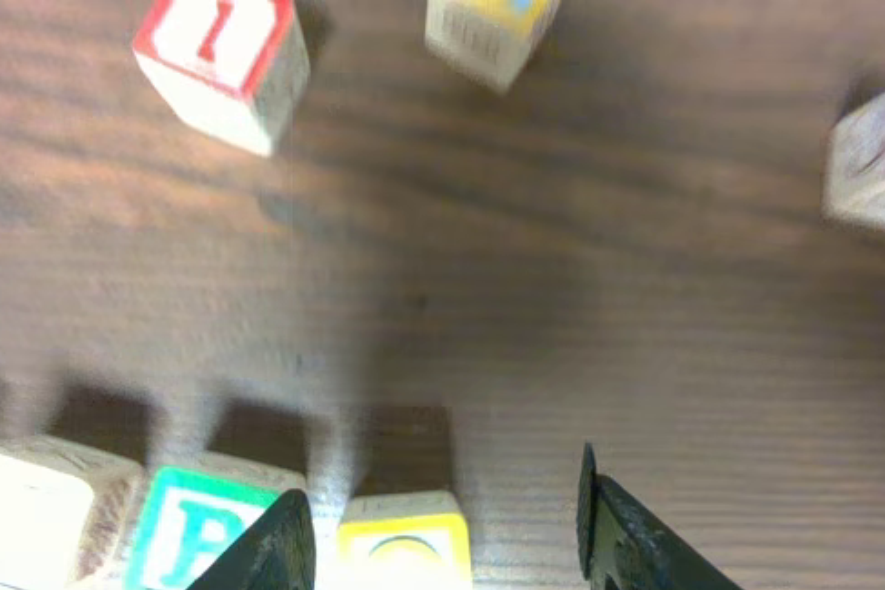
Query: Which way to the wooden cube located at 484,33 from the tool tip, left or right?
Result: right
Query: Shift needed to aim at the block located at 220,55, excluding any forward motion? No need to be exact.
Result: left 0.05m, then up 0.07m
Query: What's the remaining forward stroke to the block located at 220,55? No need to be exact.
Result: around 0.08m
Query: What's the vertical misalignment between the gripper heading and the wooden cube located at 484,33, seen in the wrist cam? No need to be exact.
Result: up 0.08m
